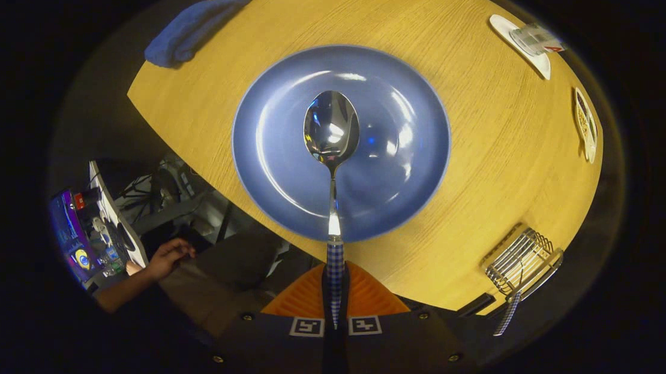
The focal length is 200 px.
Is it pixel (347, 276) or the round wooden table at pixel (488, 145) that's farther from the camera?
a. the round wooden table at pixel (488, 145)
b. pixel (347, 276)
a.

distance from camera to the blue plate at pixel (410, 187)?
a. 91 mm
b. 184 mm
b.

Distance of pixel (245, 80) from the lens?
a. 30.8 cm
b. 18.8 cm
b.

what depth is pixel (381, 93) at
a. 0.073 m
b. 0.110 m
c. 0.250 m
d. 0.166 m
d.

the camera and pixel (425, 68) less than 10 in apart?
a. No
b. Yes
b.

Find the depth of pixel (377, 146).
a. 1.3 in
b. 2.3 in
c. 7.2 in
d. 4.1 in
c.

